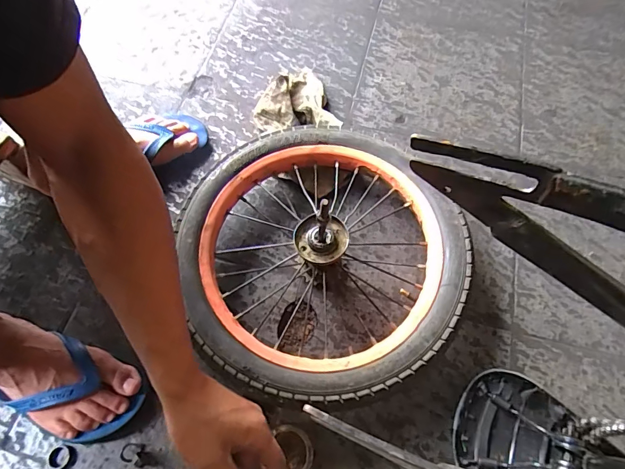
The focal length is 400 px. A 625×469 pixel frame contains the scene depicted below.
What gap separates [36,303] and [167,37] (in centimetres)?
55.4

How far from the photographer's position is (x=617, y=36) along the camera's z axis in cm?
78.3

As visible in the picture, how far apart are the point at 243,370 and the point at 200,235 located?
182 millimetres

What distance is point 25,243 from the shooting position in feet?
1.969

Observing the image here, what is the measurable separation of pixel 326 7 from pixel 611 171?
617mm

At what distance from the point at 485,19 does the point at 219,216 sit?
27.26 inches

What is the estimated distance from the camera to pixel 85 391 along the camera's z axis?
0.472 meters

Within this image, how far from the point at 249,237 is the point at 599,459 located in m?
0.494

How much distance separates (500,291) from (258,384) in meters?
0.361

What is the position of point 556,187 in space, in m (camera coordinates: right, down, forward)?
(0.104, -0.020, 0.170)

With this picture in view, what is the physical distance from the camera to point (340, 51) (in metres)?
0.773

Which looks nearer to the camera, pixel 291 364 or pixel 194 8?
pixel 291 364

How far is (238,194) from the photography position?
1.863ft

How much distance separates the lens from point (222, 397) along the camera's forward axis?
14.90 inches

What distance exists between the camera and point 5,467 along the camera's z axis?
0.475m

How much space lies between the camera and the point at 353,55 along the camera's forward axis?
0.766 metres

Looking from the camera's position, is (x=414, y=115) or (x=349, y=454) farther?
(x=414, y=115)

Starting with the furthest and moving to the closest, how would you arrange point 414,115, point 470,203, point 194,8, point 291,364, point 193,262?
point 194,8 → point 414,115 → point 193,262 → point 291,364 → point 470,203

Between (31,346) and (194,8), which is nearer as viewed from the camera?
(31,346)

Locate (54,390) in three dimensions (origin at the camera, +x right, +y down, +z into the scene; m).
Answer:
(-0.303, 0.182, 0.467)

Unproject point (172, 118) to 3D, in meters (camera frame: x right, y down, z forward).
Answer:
(-0.235, -0.195, 0.670)

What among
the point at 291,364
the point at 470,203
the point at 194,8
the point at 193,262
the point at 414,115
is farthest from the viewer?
the point at 194,8

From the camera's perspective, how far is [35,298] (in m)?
0.564
